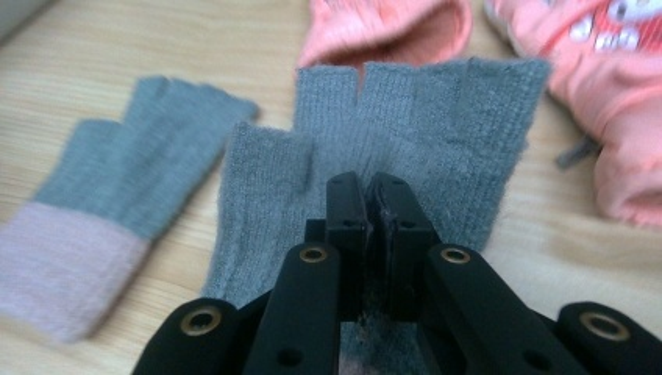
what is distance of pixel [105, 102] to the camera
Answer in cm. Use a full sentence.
The camera sees pixel [105, 102] at a depth of 24.1 centimetres.
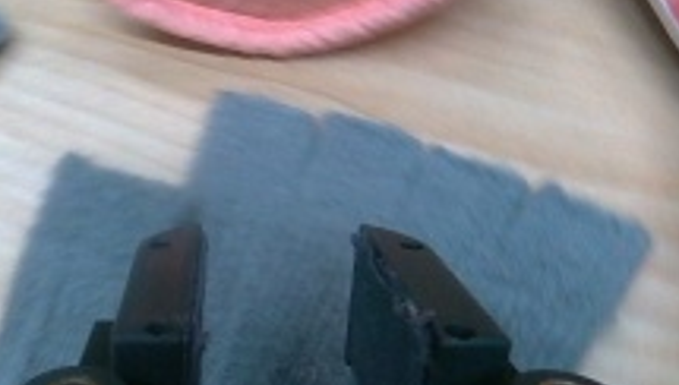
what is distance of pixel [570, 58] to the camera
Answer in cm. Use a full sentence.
The camera sees pixel [570, 58] at a depth of 19.2 centimetres.
